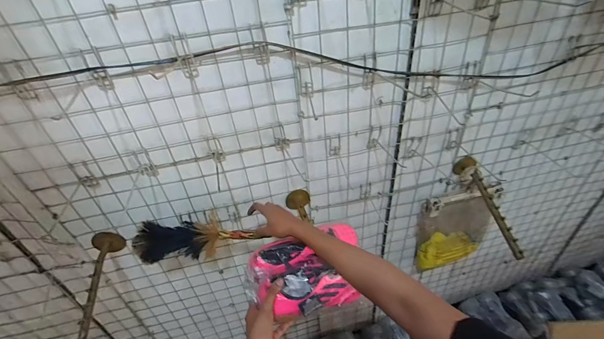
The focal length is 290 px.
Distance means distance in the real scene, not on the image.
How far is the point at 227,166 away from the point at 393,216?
55.2cm

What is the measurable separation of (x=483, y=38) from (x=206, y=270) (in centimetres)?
95.7

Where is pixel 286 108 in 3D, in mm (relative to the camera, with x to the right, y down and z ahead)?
(-34, -135, 646)

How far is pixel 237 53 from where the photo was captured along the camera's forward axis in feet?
1.84

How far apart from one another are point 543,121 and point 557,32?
0.866 feet

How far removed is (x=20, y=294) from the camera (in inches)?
31.60

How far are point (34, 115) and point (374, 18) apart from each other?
2.190 ft

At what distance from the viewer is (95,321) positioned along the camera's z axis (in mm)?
903

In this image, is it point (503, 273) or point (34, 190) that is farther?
point (503, 273)

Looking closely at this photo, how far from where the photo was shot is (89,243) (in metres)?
0.74

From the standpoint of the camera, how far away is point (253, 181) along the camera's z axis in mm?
743

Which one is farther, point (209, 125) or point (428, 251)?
point (428, 251)

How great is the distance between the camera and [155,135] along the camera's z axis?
617mm

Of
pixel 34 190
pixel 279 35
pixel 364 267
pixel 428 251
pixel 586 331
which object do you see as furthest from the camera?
pixel 428 251

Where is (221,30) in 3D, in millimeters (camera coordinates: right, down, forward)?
(-147, -253, 533)

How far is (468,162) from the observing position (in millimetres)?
828

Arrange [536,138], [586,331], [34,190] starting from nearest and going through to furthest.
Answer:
[34,190]
[586,331]
[536,138]

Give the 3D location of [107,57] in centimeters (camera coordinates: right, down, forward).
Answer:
(-34.1, -19.8, 51.5)

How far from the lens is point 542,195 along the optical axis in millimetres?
1042

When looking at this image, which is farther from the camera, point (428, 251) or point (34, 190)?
point (428, 251)

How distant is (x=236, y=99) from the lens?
613 millimetres

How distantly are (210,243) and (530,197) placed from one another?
1.08 metres

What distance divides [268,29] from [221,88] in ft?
0.49
